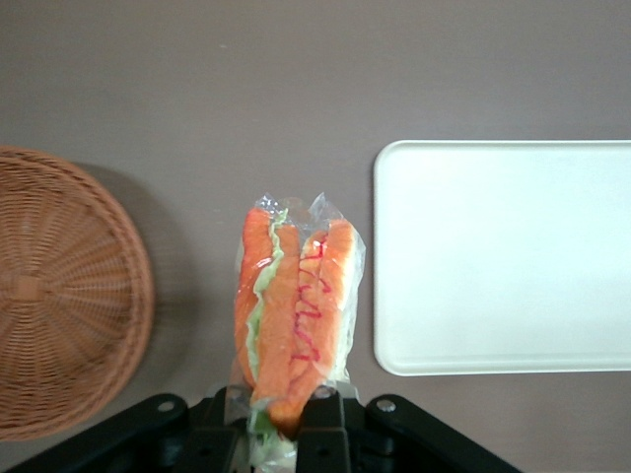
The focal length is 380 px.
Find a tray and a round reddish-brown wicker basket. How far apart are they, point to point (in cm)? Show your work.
Tray: at (503, 236), depth ≈ 44.0 cm
Round reddish-brown wicker basket: at (77, 285), depth ≈ 41.3 cm
Offset across the image ≈ 47.9 cm
Depth offset = 44.0 − 41.3 = 2.7 cm
Straight-line distance = √(offset across the image² + depth offset²) = √(47.9² + 2.7²) = 48.0 cm
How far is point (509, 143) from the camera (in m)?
0.44
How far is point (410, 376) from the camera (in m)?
0.45
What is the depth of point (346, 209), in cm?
43.6
